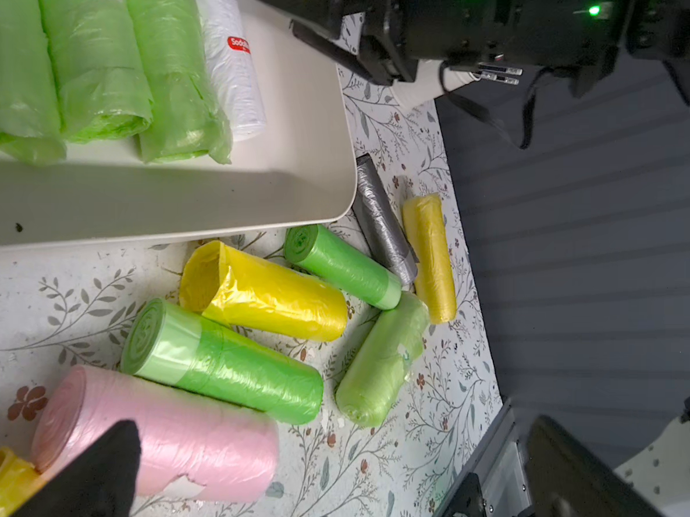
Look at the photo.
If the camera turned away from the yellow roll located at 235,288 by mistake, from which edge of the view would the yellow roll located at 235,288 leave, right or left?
Left
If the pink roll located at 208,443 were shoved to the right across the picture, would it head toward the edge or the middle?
The middle
